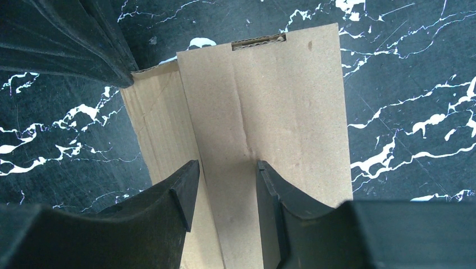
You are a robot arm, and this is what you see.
* **remaining stroke from the fingertips to the brown cardboard paper box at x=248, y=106:** 0.8 in
* **the brown cardboard paper box offset from gripper (L/R):** right by 0.6 in
